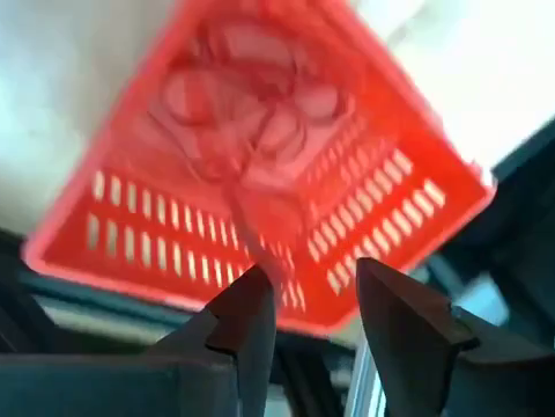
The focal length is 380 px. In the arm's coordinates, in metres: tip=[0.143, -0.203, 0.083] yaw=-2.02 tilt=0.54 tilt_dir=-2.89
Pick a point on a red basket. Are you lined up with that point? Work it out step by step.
Red basket: pixel (272, 111)
Where the gripper would land: (233, 133)
Offset right in the image ≈ 0.019 m
Offset up in the image ≈ 0.007 m
Image right, in the arm's axes = (cos(yaw), sin(yaw)) = (cos(-2.02), sin(-2.02)) = (-0.434, -0.901)
Image up, in the arm's axes = (-sin(yaw), cos(yaw)) = (0.901, -0.434)
Move = offset right × image right + offset up × image up = 0.019 × (-0.434, -0.901) + 0.007 × (0.901, -0.434) = (-0.002, -0.020) m
Goal = tip + move = (0.143, -0.203) + (-0.002, -0.020) = (0.141, -0.223) m
Length of the move = √((-0.002)² + (-0.020)²) = 0.02010 m
Lined up (within 0.02 m)? 0.02010 ≥ 0.02, so no
